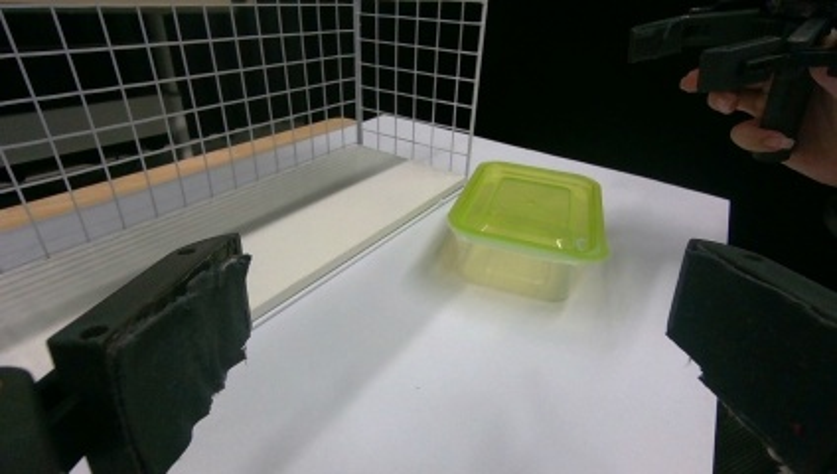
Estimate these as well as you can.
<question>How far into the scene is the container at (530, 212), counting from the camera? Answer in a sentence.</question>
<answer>The container at (530, 212) sits about 34.1 cm away.</answer>
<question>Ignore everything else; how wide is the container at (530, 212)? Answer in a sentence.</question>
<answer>That'd be about 11.0 cm.</answer>
